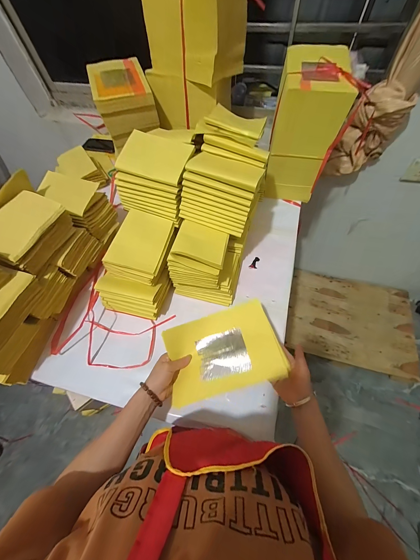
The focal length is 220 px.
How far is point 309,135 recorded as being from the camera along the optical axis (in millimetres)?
674

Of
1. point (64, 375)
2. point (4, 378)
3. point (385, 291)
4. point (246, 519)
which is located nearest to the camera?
point (246, 519)

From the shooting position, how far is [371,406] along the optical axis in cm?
126.4

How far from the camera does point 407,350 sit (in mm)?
1300

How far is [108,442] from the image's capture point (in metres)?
0.367

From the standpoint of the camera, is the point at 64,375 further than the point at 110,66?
No

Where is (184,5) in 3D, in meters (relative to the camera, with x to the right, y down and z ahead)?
(-0.064, -0.684, 0.556)

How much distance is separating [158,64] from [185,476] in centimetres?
97.3

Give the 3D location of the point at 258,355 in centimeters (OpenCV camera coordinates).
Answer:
(10.0, 15.4, 46.1)

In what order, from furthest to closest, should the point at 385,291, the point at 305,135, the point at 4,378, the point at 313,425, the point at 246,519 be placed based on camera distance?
1. the point at 385,291
2. the point at 305,135
3. the point at 4,378
4. the point at 313,425
5. the point at 246,519

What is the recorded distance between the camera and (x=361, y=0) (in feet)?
5.052

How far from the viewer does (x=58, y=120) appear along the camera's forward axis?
3.995 feet

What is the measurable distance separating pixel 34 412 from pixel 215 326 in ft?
5.178

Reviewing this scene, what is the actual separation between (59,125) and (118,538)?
167.7 centimetres

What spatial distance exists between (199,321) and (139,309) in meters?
0.183

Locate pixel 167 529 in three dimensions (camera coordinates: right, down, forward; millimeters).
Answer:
(-35, 207, 187)

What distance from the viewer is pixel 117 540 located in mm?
177

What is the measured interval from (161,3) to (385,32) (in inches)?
78.38

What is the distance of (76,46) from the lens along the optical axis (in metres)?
1.165

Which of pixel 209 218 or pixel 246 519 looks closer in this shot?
pixel 246 519

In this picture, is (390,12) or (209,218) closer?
(209,218)

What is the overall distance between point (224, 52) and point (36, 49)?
3.448 ft

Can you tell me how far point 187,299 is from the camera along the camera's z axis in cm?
63.5
